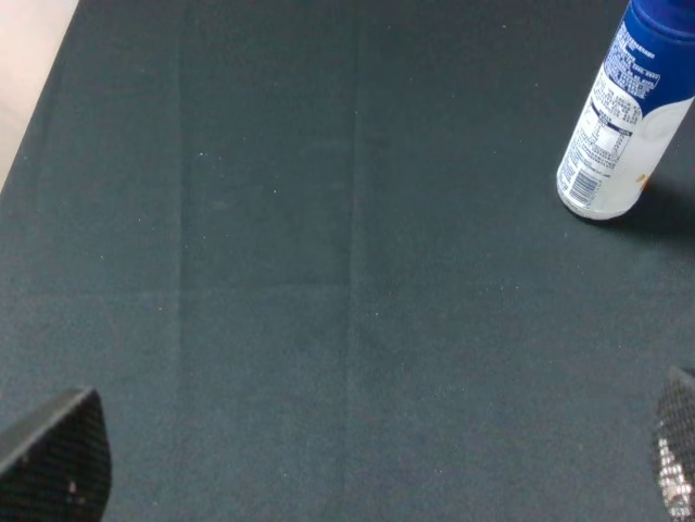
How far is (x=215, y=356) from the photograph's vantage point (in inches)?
14.86

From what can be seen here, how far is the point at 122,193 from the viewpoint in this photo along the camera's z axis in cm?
43.5

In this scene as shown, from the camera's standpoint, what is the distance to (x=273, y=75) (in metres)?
0.485

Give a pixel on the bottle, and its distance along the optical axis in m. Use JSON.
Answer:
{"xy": [624, 109], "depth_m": 0.339}

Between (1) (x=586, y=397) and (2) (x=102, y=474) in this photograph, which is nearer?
(2) (x=102, y=474)

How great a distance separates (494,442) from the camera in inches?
13.83

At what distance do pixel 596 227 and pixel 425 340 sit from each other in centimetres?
13.5

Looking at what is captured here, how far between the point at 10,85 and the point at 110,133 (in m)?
0.099

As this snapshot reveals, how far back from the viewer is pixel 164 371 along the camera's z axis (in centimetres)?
37.3

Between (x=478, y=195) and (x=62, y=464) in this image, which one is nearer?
(x=62, y=464)

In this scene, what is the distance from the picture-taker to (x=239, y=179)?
43.9 centimetres

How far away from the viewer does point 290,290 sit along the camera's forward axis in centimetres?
39.8

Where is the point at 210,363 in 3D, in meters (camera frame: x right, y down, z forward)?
(-0.082, 0.056, 0.375)

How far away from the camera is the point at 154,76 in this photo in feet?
1.596

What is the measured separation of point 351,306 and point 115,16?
0.313 metres

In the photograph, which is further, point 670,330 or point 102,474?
point 670,330

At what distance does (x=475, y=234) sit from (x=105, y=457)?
0.335 meters

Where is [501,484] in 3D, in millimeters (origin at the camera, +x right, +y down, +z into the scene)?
(76, 112, 340)
